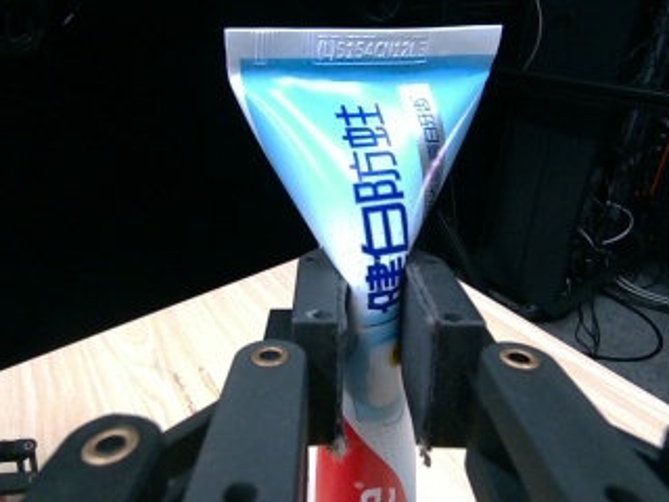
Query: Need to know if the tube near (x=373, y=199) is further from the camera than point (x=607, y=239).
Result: No.
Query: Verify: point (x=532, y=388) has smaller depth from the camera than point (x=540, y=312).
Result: Yes.
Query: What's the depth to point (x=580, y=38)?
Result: 114.6 centimeters.
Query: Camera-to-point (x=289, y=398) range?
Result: 6.0 centimeters.
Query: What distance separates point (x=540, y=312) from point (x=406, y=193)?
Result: 155.4 centimeters.
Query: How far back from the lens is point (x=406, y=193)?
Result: 9.1 centimeters.
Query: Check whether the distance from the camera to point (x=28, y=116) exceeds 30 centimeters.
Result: Yes.
